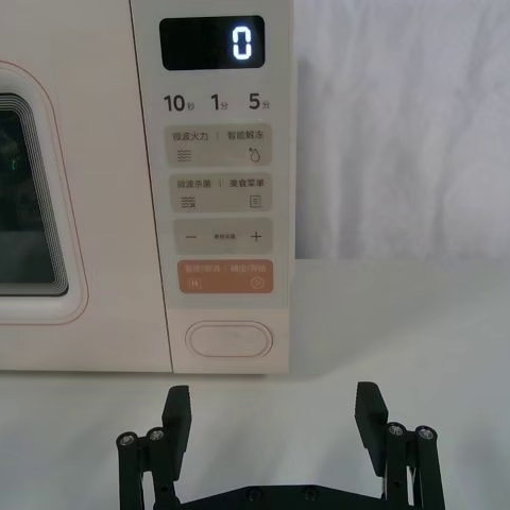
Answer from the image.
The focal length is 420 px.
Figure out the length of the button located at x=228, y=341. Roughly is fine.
Around 6 cm
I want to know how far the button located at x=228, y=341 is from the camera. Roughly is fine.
Around 28 cm
